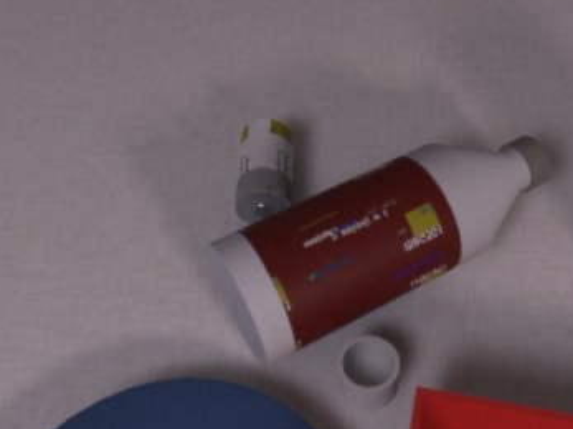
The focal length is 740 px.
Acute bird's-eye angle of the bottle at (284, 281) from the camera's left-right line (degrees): 28 degrees
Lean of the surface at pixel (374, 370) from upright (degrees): 90 degrees
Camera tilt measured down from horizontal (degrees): 50 degrees
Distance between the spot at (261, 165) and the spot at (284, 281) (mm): 108 mm
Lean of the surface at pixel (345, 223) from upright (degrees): 78 degrees
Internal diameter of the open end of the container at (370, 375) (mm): 25 mm
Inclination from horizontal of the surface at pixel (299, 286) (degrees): 42 degrees
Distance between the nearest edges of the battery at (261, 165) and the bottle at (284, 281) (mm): 23 mm
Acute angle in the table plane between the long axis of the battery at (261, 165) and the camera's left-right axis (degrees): 89 degrees
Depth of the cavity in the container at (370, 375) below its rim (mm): 15 mm
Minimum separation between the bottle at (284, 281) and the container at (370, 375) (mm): 8 mm
